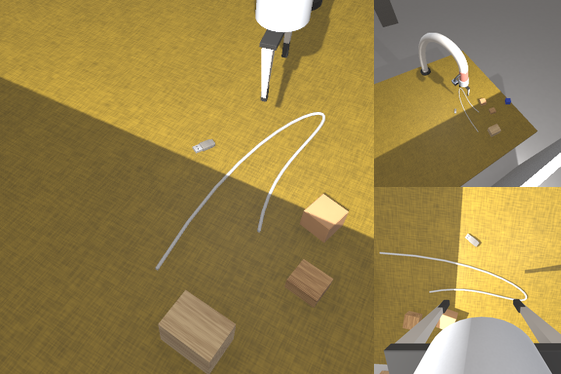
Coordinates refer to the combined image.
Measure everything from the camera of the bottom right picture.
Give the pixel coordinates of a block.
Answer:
(446, 319)

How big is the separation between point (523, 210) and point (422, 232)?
9.65 inches

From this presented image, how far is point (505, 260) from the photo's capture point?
28.2 centimetres

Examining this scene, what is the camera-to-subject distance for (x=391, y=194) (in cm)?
26.8

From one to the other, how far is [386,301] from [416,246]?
0.177m

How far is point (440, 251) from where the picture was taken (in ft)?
0.951

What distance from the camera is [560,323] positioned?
31.4 cm

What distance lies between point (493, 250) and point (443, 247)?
0.416 ft

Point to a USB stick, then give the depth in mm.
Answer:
(472, 240), 270 mm

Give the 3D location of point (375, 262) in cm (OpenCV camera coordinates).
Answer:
(-22.9, -4.5, 30.9)

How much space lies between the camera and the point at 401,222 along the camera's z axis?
28.0 centimetres

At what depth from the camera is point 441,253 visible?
0.291 m

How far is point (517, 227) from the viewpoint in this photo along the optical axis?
262 millimetres

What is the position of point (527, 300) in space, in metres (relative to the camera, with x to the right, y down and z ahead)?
(0.171, 0.056, 0.304)

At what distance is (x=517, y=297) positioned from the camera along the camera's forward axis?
304mm

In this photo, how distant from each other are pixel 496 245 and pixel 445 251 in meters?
0.127
